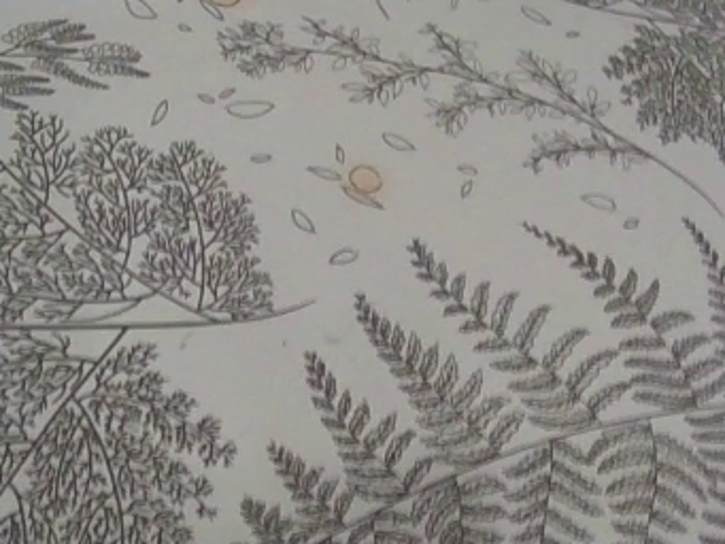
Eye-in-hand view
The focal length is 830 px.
Q1. Please tell me the depth of pixel (536, 366) as seen from the camera. [cm]
A1. About 18.3 centimeters.

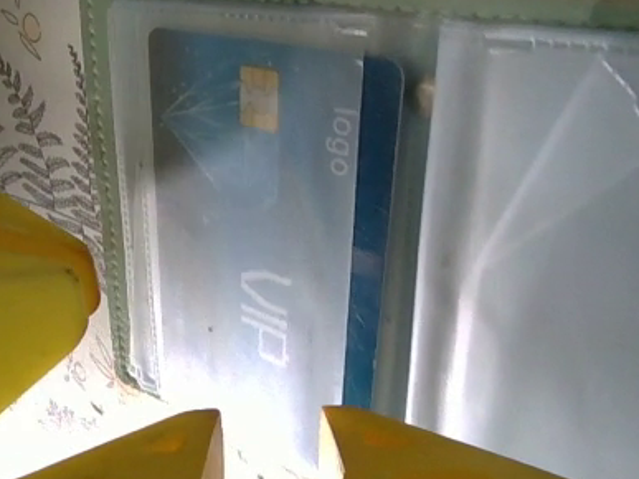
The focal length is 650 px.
Q2. Please tell me the depth of pixel (136, 230) as seen from the camera. [cm]
A2. About 15.8 centimeters.

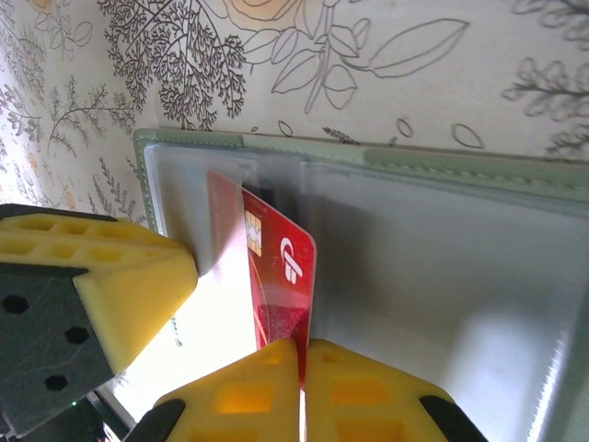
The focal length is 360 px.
Q3. Please tell me the depth of pixel (345, 240) as seen from the camera. [cm]
A3. About 9.7 centimeters.

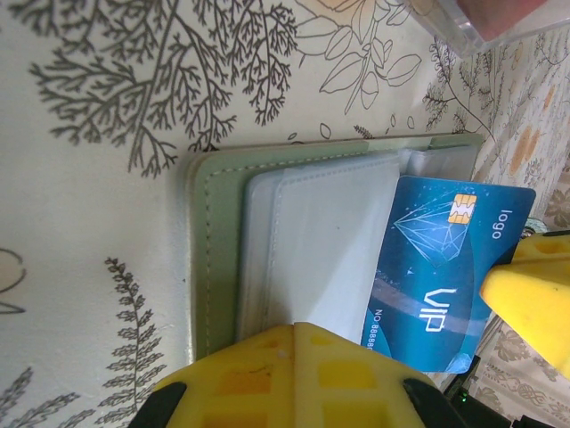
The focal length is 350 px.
Q4. Please tell me the depth of pixel (530, 278) as seen from the camera. [cm]
A4. About 12.1 centimeters.

